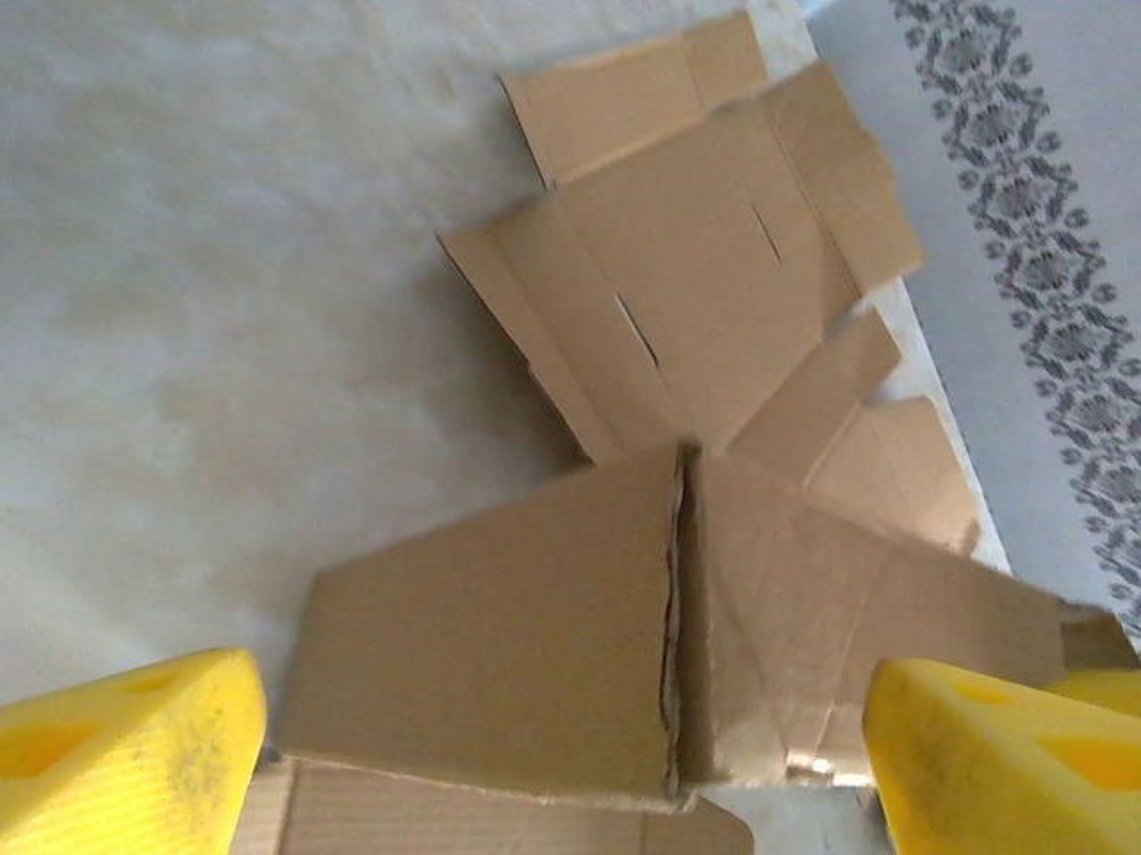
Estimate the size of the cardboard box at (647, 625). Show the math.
Real size: about 21.9 cm
Edges: (312, 592), (1062, 667)
Size in the image = sqrt((1062 - 312)^2 + (667 - 592)^2) = 754 px
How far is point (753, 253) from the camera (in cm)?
40.9
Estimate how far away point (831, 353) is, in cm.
44.1
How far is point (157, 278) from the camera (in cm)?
20.6
